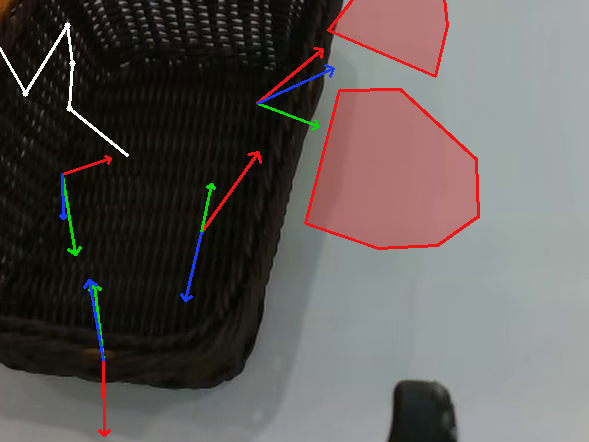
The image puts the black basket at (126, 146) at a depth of 604 mm.
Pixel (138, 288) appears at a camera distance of 541 mm.
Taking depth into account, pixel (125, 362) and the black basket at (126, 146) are 211 mm apart.
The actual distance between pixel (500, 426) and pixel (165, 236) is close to 228 mm.
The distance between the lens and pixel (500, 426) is 475 mm.
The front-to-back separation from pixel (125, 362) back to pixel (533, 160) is 136 mm.
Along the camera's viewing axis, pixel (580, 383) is 485 mm out.
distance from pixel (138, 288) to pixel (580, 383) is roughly 257 mm
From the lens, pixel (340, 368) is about 500 mm away.
